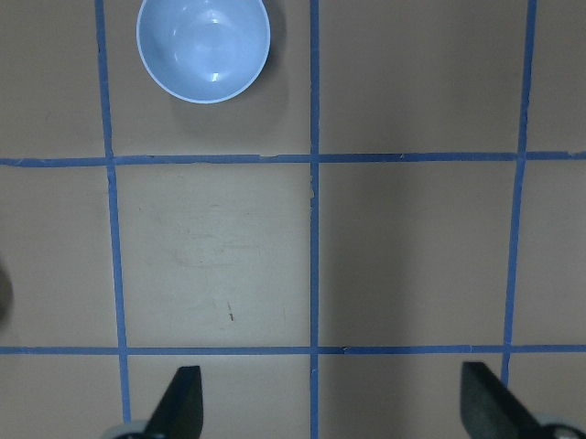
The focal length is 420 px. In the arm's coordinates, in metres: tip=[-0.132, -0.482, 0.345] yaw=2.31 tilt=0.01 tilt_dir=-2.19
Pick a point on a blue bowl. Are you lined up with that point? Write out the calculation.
Blue bowl: pixel (202, 48)
Where the gripper would land: (308, 239)
Error right in the picture ≈ -0.115 m
Error up in the picture ≈ 0.221 m
Picture right, in the arm's axes = (cos(yaw), sin(yaw)) = (cos(2.31), sin(2.31)) = (-0.674, 0.739)
Picture up, in the arm's axes = (-sin(yaw), cos(yaw)) = (-0.739, -0.674)
Move = error right · picture right + error up · picture up = -0.115 · (-0.674, 0.739) + 0.221 · (-0.739, -0.674) = (-0.086, -0.234) m
Goal = tip + move = (-0.132, -0.482) + (-0.086, -0.234) = (-0.218, -0.716) m
Length of the move = √((-0.086)² + (-0.234)²) = 0.249 m
Lined up (within 0.02 m)? 0.249 ≥ 0.02, so no
